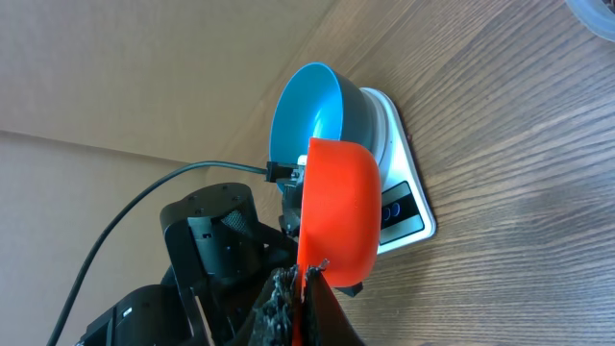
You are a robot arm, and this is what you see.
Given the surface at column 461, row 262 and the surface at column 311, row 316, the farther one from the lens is the surface at column 461, row 262.
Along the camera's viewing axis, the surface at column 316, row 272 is 8.8 centimeters out.
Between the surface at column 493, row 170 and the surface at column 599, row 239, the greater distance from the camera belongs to the surface at column 493, row 170.
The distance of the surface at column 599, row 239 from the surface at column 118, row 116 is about 87.4 centimeters.
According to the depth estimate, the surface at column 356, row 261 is 10.9 centimeters from the camera.
